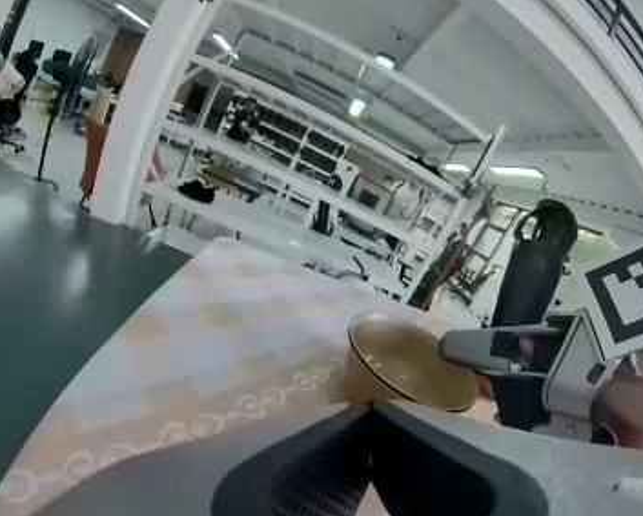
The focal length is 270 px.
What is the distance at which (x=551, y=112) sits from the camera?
205.4 centimetres

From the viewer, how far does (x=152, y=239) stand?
1.691 meters

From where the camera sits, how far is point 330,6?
8.167ft

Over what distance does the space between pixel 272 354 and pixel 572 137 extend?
11.833 ft

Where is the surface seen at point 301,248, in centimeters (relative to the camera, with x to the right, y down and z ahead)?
(-13.2, -6.0, 181.1)

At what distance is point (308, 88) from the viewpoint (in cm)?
483.3

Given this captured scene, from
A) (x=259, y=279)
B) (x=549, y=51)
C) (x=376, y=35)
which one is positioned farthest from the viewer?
(x=376, y=35)

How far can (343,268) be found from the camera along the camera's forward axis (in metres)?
1.766

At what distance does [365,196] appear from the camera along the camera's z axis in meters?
2.409

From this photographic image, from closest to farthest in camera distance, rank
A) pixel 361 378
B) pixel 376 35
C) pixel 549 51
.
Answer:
1. pixel 361 378
2. pixel 549 51
3. pixel 376 35

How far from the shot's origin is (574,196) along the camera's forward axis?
328.6 centimetres

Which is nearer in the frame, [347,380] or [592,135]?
[347,380]

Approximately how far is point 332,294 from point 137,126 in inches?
66.88

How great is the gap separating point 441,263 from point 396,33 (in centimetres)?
252.5

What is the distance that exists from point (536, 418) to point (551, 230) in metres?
0.829

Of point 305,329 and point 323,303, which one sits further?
point 323,303

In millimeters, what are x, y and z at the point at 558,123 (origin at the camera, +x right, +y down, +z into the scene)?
(2479, -1493, 2124)

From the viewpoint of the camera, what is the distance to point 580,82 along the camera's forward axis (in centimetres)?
121.1

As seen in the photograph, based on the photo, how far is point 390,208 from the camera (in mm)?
2402

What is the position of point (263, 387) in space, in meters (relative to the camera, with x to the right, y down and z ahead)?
(-0.043, 0.091, 0.186)

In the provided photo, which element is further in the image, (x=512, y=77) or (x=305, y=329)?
(x=512, y=77)

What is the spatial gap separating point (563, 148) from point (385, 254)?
7.914 ft

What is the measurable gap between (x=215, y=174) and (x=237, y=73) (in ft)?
3.987
